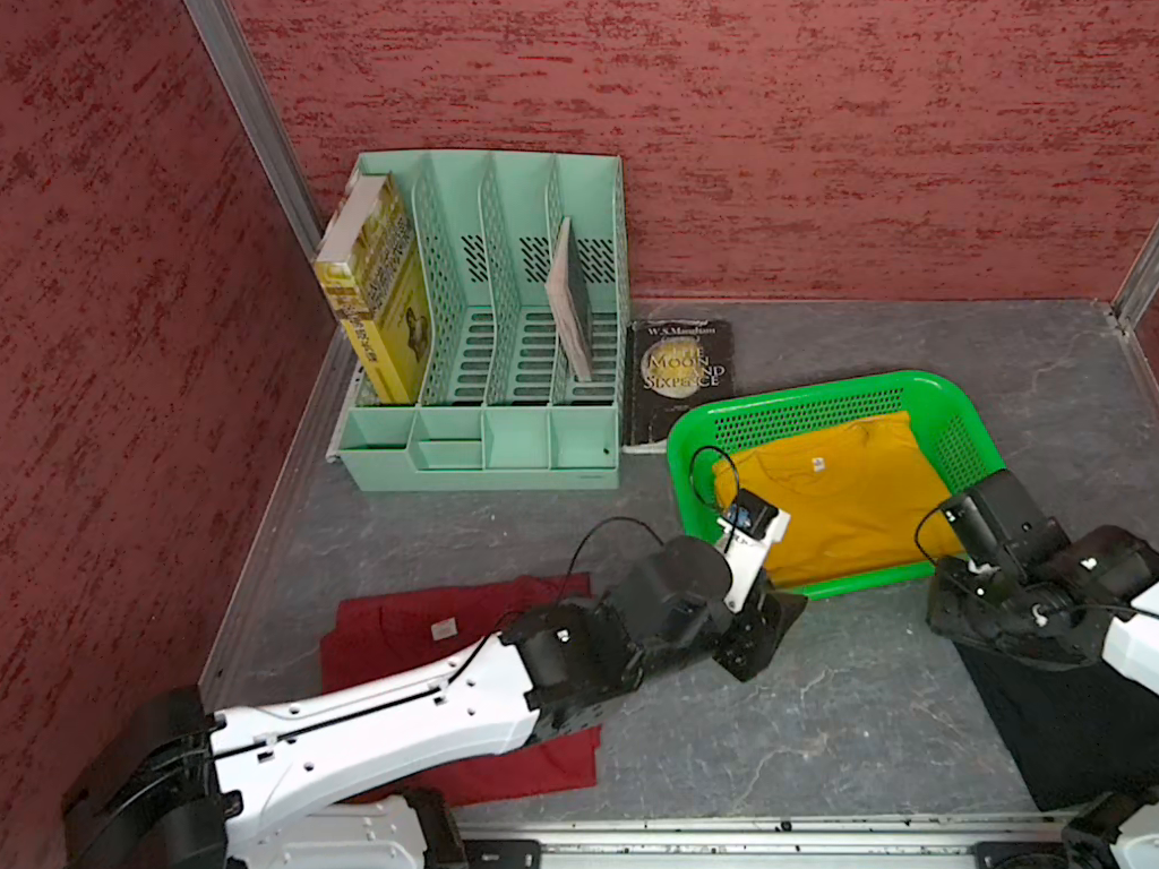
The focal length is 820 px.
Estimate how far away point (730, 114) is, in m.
1.016
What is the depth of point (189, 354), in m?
0.894
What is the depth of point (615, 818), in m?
0.802
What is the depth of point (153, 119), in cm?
83.4
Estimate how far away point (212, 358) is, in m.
0.942
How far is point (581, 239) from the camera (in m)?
1.133
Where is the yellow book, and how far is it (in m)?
(370, 277), 0.946 m
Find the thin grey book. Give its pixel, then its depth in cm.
(566, 284), 99.7 cm
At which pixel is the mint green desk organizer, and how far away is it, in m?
(521, 258), 1.153 m
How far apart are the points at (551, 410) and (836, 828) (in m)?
0.549
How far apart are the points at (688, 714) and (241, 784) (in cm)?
50.3
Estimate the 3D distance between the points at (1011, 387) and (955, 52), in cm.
45.5
